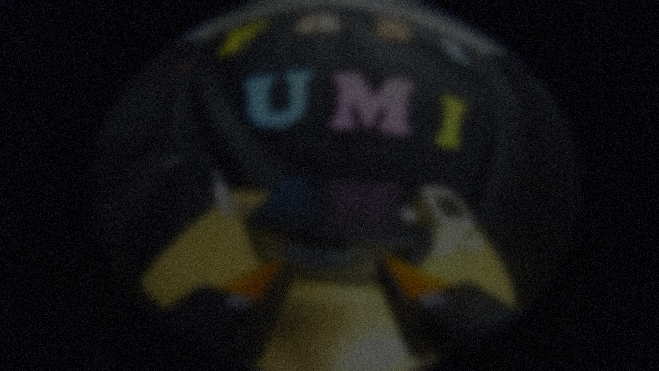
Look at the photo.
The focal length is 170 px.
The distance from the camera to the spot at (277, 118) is 69.7 cm.
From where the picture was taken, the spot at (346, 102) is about 64.7 cm away.
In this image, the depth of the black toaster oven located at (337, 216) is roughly 28.1 cm.
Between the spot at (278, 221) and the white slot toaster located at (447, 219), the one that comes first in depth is the spot at (278, 221).
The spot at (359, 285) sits 31.1 cm from the camera.
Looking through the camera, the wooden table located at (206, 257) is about 34.8 cm away.
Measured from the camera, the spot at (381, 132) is 70.0 cm away.
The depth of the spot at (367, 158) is 76.4 cm.
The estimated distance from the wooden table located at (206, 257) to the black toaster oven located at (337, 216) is 42.0 cm.
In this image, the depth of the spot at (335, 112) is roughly 67.4 cm.
